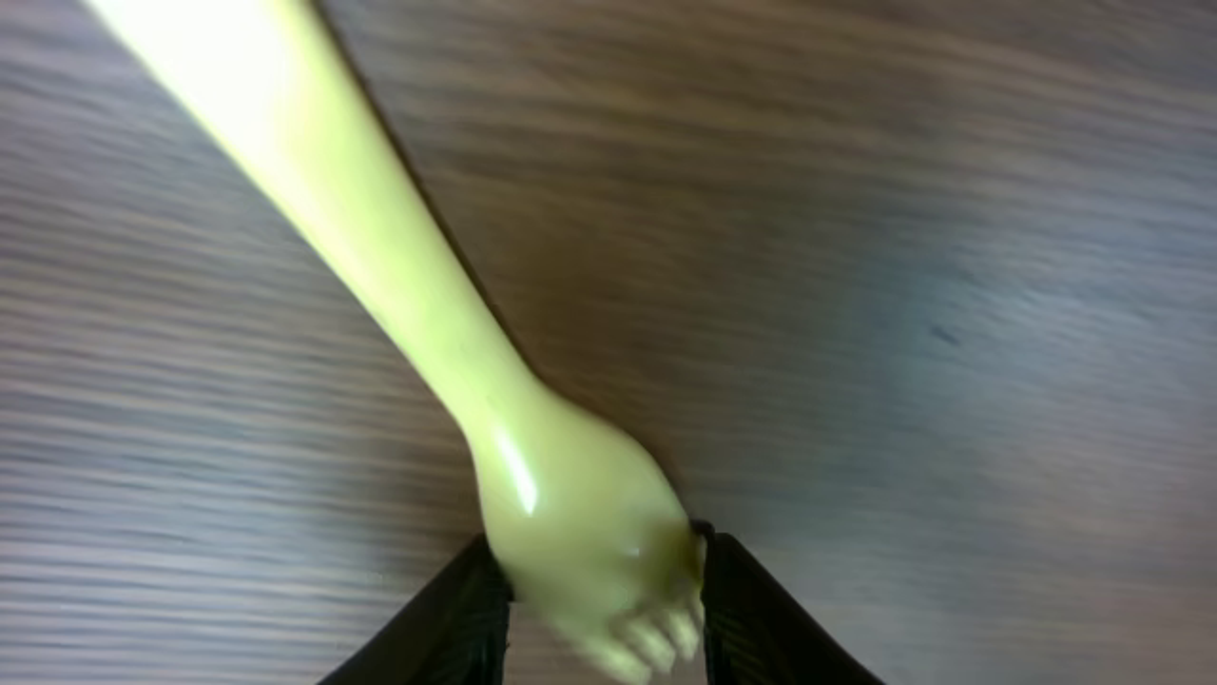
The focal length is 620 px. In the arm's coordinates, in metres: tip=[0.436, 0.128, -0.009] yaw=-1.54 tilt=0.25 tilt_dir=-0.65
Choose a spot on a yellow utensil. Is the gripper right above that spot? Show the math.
Yellow utensil: at (590, 535)
Spot straight below the gripper: (603, 562)
Offset right in the picture ≈ -0.003 m
Offset up in the picture ≈ 0.006 m
Picture right, in the arm's axes = (cos(yaw), sin(yaw)) = (cos(-1.54), sin(-1.54)) = (0.031, -1.000)
Picture up, in the arm's axes = (-sin(yaw), cos(yaw)) = (1.000, 0.031)
Move = offset right * picture right + offset up * picture up = -0.003 * (0.031, -1.000) + 0.006 * (1.000, 0.031) = (0.006, 0.003) m
Goal = tip + move = (0.436, 0.128) + (0.006, 0.003) = (0.442, 0.131) m
Length of the move = sqrt(0.006^2 + 0.003^2) = 0.007 m
Lined up (within 0.02 m)? 0.007 < 0.02, so yes
